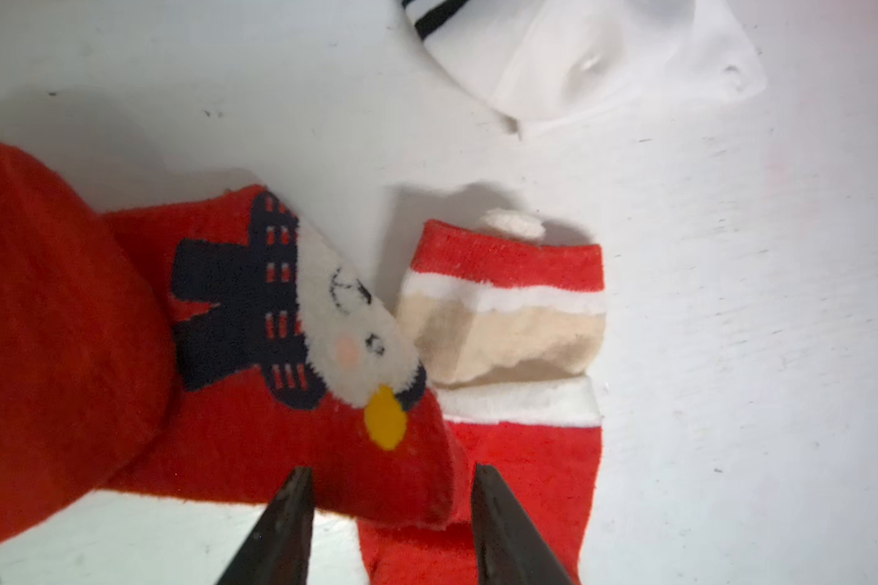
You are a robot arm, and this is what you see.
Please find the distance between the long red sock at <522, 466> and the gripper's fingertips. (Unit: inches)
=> 2.6 inches
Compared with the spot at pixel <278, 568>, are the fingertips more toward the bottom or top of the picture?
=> top
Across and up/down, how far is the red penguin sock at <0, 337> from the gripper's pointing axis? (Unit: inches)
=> left: 3.3 inches and up: 1.3 inches
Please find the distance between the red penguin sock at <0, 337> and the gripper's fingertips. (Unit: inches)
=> 3.6 inches
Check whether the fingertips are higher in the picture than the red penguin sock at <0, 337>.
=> no
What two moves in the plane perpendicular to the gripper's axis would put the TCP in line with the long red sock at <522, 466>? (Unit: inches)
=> right: 1.7 inches and down: 1.4 inches
